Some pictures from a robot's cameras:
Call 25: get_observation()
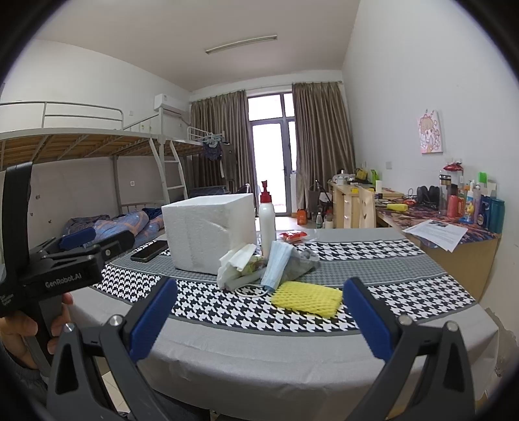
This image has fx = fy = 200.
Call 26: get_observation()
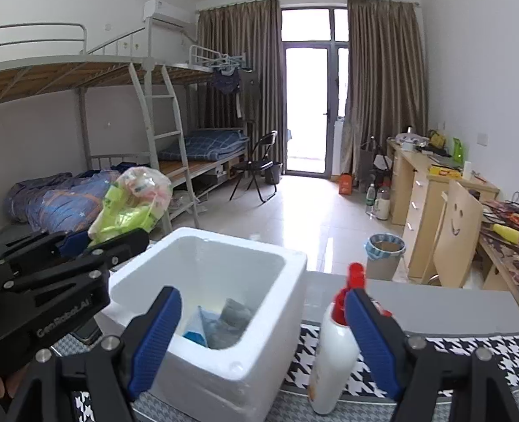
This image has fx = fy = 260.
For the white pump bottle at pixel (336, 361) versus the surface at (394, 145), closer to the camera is the white pump bottle at pixel (336, 361).
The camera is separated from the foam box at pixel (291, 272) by 24 cm.
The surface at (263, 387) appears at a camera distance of 18 cm.
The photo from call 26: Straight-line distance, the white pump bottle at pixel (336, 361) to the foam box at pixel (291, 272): 9 cm.
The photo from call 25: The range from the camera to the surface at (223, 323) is 26 cm.
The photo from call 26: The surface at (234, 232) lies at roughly 220 cm from the camera.
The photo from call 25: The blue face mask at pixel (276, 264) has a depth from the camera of 35 cm.
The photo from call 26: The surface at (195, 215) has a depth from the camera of 214 cm.
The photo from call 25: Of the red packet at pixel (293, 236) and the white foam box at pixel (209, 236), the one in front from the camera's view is the white foam box.
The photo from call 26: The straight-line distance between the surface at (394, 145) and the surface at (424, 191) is 126 cm.
